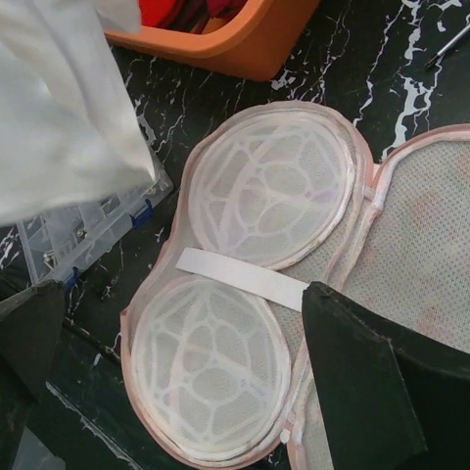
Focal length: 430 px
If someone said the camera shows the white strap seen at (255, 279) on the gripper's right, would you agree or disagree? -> agree
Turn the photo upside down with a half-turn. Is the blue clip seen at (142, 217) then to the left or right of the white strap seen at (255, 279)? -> right
